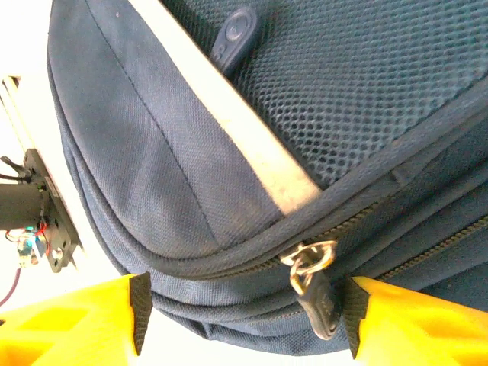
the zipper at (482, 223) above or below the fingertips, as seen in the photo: above
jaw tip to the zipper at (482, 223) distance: 67 mm
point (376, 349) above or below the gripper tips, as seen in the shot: below
